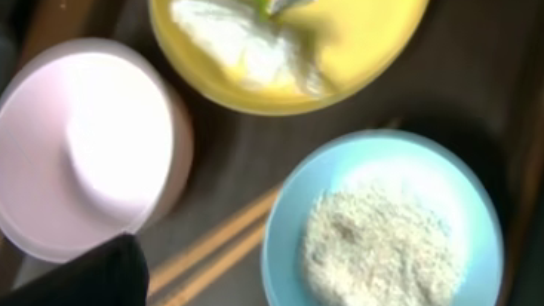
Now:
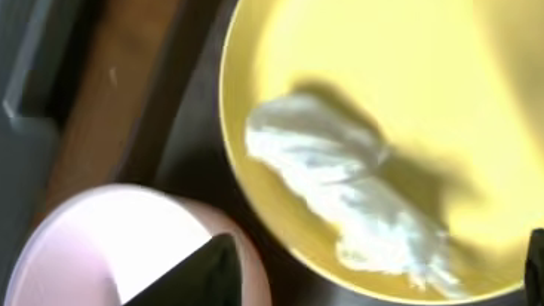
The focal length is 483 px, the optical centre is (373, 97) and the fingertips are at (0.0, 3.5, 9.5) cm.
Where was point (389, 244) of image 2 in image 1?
[271, 58]
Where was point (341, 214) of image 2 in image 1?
[237, 46]
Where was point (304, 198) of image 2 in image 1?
[211, 42]
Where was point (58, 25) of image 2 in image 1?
out of view
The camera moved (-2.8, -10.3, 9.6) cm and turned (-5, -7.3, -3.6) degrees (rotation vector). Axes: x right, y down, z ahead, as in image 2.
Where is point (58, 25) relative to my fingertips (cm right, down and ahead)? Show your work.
Same point in image 1: out of view, so can't triangulate
Depth by eye ≈ 26.1 cm
Right of the camera ≈ -17.2 cm
Down from the camera ≈ -3.9 cm
From the fingertips = (right, down, depth) − fingertips = (-17.2, -3.9, 26.1) − (0.0, 3.5, 9.5) = (-17.2, -7.4, 16.6) cm
Between the fingers? no
